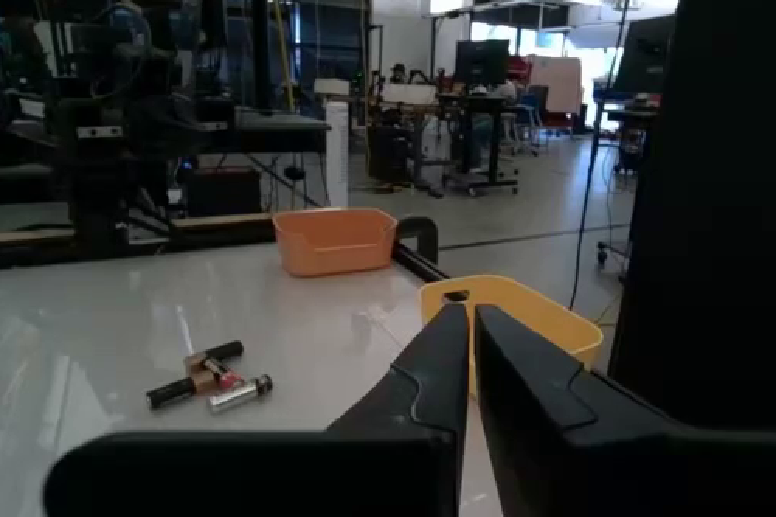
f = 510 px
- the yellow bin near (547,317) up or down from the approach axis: Down
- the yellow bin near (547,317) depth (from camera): 445 millimeters
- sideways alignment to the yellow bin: Right: 102 millimeters
